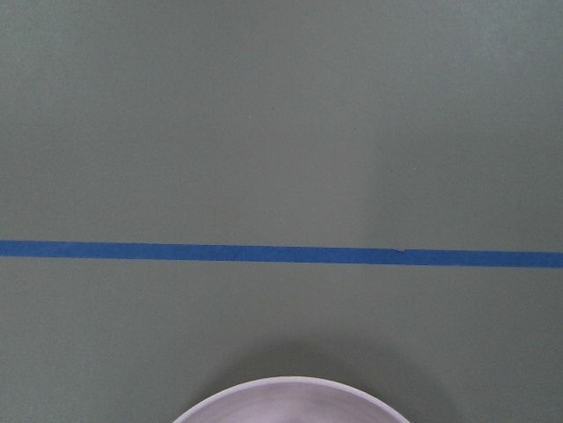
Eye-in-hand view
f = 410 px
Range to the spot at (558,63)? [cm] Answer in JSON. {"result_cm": 27.0}
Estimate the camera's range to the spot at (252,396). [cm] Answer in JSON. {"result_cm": 23.7}
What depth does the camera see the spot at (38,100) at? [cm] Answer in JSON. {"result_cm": 26.0}
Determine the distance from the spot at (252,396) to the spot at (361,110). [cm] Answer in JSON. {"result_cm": 18.8}
